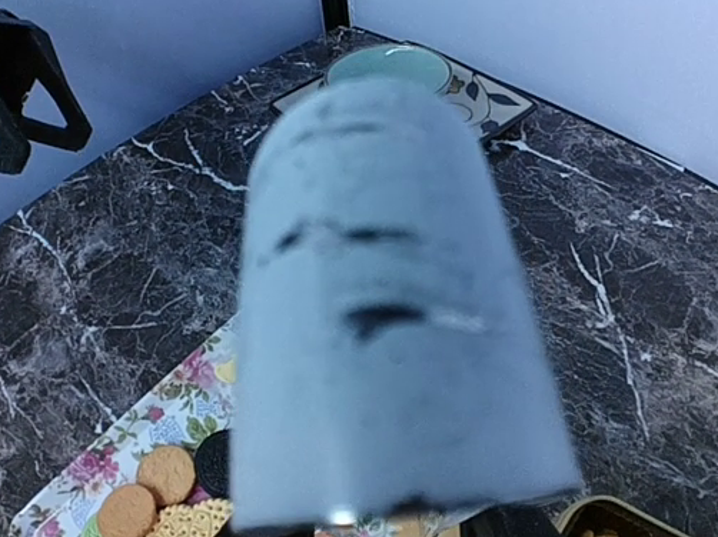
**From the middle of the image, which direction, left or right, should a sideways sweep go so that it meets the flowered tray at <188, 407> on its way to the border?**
Left.

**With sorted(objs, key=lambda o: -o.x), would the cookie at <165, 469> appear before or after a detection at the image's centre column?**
After.

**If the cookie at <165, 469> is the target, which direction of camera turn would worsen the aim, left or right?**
Right.

